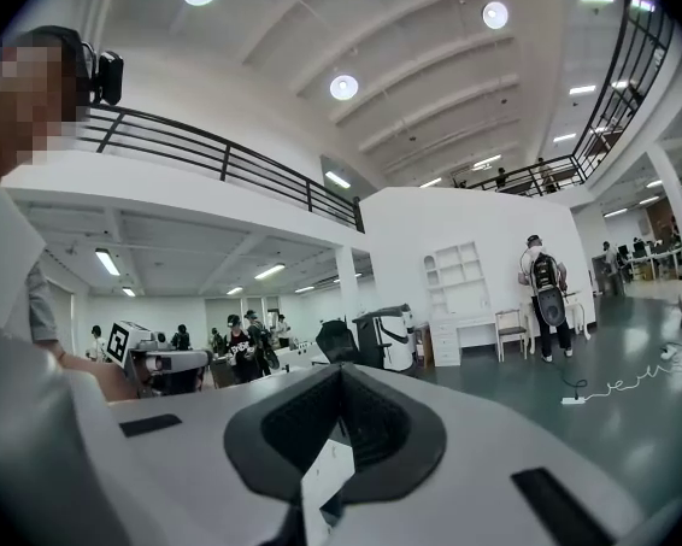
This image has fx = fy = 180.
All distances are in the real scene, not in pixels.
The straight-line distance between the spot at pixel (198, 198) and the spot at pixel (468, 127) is 754.0 centimetres.
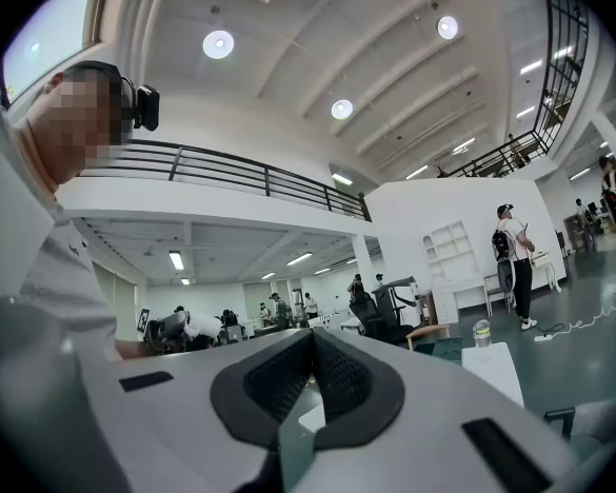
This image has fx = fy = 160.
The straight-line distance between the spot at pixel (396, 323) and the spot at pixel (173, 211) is 341.2 centimetres.
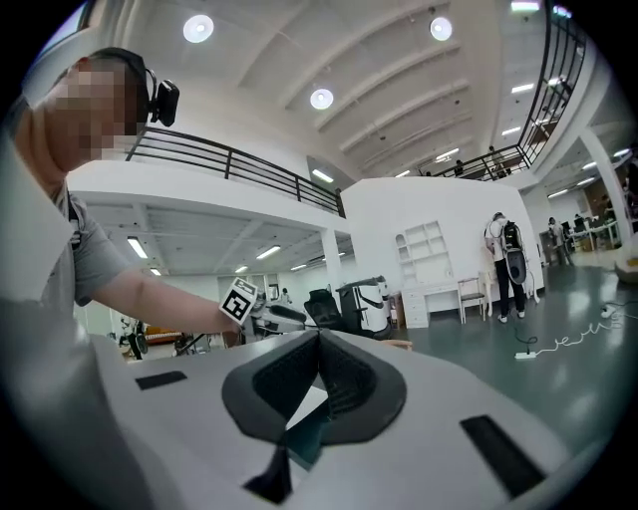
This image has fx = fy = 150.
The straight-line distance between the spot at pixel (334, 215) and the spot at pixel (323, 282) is 379.5 centimetres.
